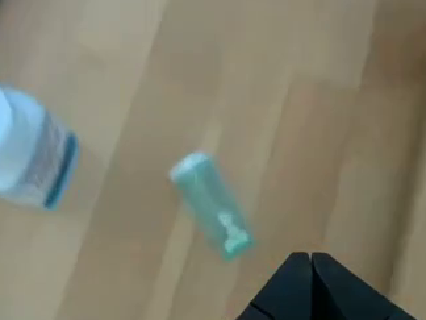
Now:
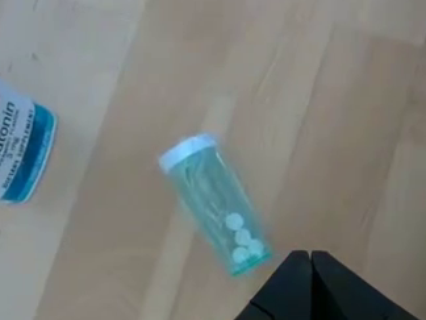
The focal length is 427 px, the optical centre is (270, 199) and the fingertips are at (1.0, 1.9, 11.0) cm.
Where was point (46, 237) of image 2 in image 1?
[70, 238]
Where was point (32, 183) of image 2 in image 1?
[60, 193]
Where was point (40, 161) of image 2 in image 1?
[66, 175]
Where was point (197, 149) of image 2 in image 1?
[197, 163]
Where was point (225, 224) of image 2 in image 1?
[218, 220]
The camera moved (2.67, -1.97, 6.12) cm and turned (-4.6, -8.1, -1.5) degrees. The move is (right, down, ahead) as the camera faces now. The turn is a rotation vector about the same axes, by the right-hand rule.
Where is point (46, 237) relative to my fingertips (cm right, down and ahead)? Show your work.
In image 1: (70, 238)
Lens distortion: small
Corrected for the turn = (70, 238) rotated by (4.6, 8.1, 1.5) degrees = (140, 198)
Parallax in x = 140 - 46 = 94 px
Pixels from centre = 140 - 270 = -130 px
Depth = (focal length * move right - pixels from centre * move ahead) / parallax = (427 * 2.67 - (-130) * 6.12) / 94 = (1140.09 - (-795.6)) / 94 = 1935.69 / 94 = 20.6 cm
Right of the camera = (x - centre x) * depth / focal length = (46 - 270) * 20.6 / 427 = -10.8 cm
Down from the camera = (y - centre y) * depth / focal length = (237 - 199) * 20.6 / 427 = 1.8 cm
From the fingertips = (right, down, depth) - fingertips = (-10.8, 1.8, 20.6) - (1.0, 1.9, 11.0) = (-11.8, -0.1, 9.6) cm
Between the fingers? no
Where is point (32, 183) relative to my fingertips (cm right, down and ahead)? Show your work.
In image 1: (60, 193)
Lens distortion: small
Corrected for the turn = (60, 193) rotated by (4.6, 8.1, 1.5) degrees = (130, 155)
Parallax in x = 130 - 32 = 98 px
Pixels from centre = 130 - 270 = -140 px
Depth = (focal length * move right - pixels from centre * move ahead) / parallax = (427 * 2.67 - (-140) * 6.12) / 98 = (1140.09 - (-856.8)) / 98 = 1996.89 / 98 = 20.4 cm
Right of the camera = (x - centre x) * depth / focal length = (32 - 270) * 20.4 / 427 = -11.4 cm
Down from the camera = (y - centre y) * depth / focal length = (183 - 199) * 20.4 / 427 = -0.8 cm
From the fingertips = (right, down, depth) - fingertips = (-11.4, -0.8, 20.4) - (1.0, 1.9, 11.0) = (-12.4, -2.7, 9.4) cm
Between the fingers? no
